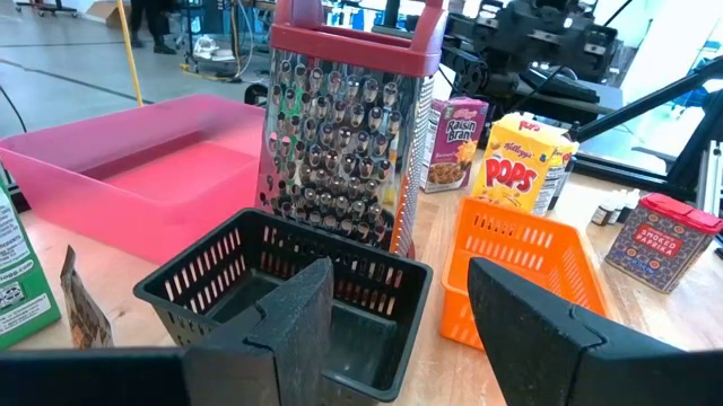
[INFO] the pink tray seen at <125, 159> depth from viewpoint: 412 mm.
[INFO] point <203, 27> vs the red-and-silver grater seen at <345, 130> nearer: The red-and-silver grater seen at <345, 130>.
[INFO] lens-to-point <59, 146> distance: 343 mm.
